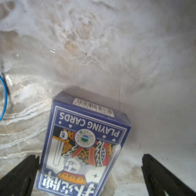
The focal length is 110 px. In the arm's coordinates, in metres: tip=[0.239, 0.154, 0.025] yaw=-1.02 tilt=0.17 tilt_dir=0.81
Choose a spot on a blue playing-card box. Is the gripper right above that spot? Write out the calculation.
Blue playing-card box: at (84, 144)
Going straight down, the gripper lands at: (90, 159)
Offset right in the image ~ -0.005 m
Offset up in the image ~ 0.019 m
Image right, in the arm's axes = (cos(yaw), sin(yaw)) = (cos(-1.02), sin(-1.02)) = (0.523, -0.852)
Image up, in the arm's axes = (-sin(yaw), cos(yaw)) = (0.852, 0.523)
Move = offset right * image right + offset up * image up = -0.005 * (0.523, -0.852) + 0.019 * (0.852, 0.523) = (0.014, 0.014) m
Target = tip + move = (0.239, 0.154) + (0.014, 0.014) = (0.253, 0.168) m
Length of the move = sqrt(0.014**2 + 0.014**2) = 0.01980 m
Lined up (within 0.02 m)? 0.01980 < 0.02, so yes
